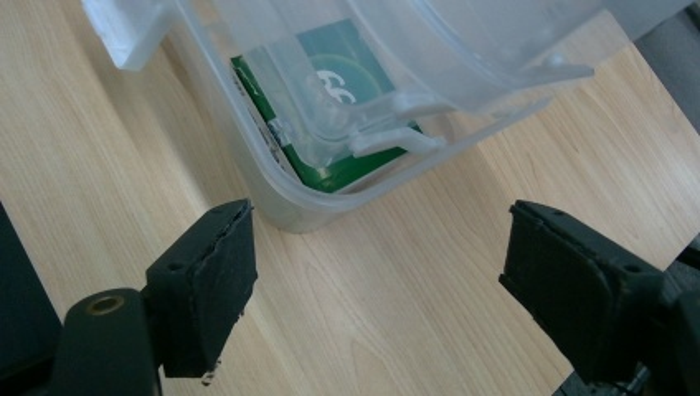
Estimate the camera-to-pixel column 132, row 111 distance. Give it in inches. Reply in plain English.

Pixel column 132, row 111 lies at roughly 9.2in from the camera.

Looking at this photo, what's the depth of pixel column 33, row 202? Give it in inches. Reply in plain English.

Pixel column 33, row 202 lies at roughly 8.0in from the camera.

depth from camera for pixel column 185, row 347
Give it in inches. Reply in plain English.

From where the picture was taken, pixel column 185, row 347 is about 2.7in away.

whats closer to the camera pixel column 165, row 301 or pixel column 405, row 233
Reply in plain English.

Between pixel column 165, row 301 and pixel column 405, row 233, the one that comes first in depth is pixel column 165, row 301.

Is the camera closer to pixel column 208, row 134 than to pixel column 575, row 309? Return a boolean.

false

